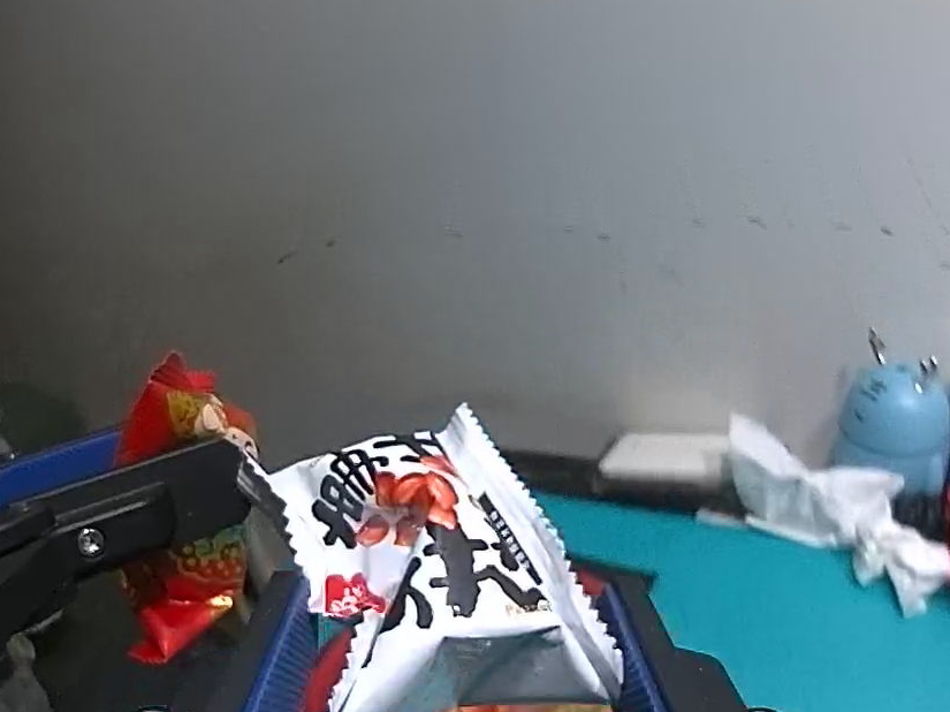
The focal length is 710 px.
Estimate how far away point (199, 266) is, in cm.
78.7
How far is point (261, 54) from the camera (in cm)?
60.1
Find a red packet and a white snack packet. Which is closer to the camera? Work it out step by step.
Red packet: pixel (187, 586), depth: about 14.2 cm
White snack packet: pixel (417, 540), depth: about 11.3 cm
Compare the depths: 11.3 < 14.2
Answer: white snack packet
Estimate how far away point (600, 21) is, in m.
0.443
